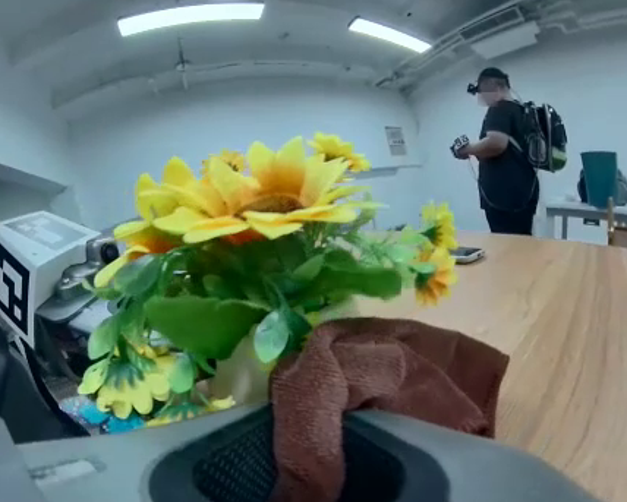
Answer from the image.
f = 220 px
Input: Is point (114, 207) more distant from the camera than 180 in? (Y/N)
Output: N
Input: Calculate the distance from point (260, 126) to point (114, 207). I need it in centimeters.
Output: 227.8 cm
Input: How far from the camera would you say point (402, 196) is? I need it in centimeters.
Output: 418.0 cm
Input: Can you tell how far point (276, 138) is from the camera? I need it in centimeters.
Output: 314.1 cm
